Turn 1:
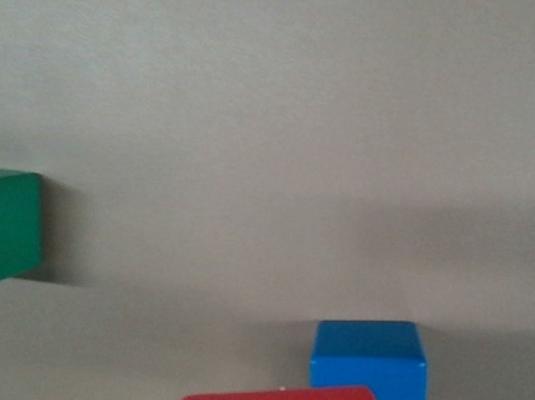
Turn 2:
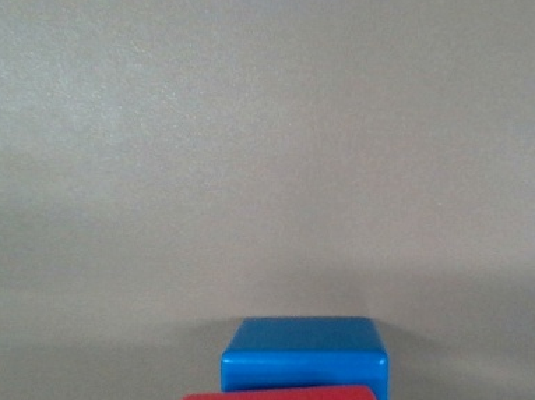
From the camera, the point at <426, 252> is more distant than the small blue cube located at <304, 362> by 4.3 cm.
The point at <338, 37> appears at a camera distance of 20.2 cm.
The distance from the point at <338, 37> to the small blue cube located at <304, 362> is 11.7 cm.
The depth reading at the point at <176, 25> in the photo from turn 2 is 20.8 cm.
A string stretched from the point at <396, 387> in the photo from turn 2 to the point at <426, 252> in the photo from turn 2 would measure 5.4 cm.
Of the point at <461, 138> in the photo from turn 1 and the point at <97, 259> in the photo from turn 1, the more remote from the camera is the point at <97, 259> in the photo from turn 1.
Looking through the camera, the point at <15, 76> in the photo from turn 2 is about 21.6 cm away.
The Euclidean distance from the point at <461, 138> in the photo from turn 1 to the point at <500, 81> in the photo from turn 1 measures 3.1 cm.
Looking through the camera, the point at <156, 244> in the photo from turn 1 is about 28.4 cm away.
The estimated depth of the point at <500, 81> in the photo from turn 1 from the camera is 24.3 cm.
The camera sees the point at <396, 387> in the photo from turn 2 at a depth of 20.0 cm.
